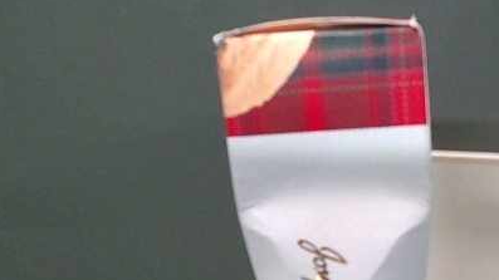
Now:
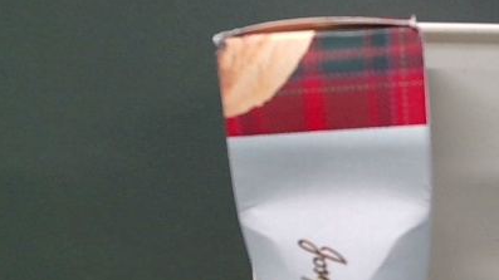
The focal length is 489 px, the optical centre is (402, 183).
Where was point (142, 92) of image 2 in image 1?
hidden
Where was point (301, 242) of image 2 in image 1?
moved
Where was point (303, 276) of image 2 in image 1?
moved
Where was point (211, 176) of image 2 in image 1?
hidden
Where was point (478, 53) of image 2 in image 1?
[486, 172]
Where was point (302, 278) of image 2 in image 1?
moved
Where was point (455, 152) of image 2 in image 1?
[471, 230]
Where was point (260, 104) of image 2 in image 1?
moved
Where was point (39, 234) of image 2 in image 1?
[206, 274]
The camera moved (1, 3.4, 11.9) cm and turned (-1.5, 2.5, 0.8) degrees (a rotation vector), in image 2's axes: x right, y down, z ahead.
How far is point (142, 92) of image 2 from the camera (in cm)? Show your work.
In image 1: hidden, so can't triangulate
Depth ≈ 19.5 cm
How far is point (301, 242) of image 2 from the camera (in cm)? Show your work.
In image 1: it moved, so can't triangulate
Depth ≈ 9.3 cm
